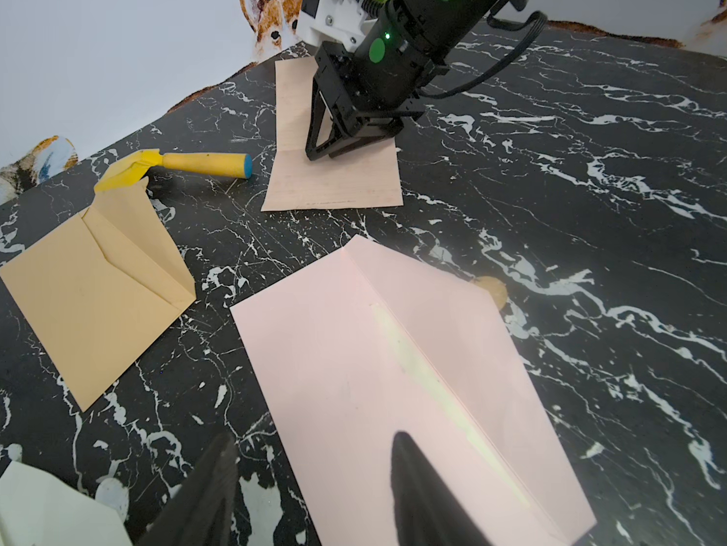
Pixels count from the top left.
Query: Which is closest to the camera between the pink envelope at (363, 359) and point (238, 32)?
Result: pink envelope at (363, 359)
Query: I need to know: is point (331, 373) nearer the camera than point (257, 179) is?
Result: yep
Query: How much distance separates the camera from point (119, 55)? In cm, please. A rough figure will do. Just the number.
Result: 40
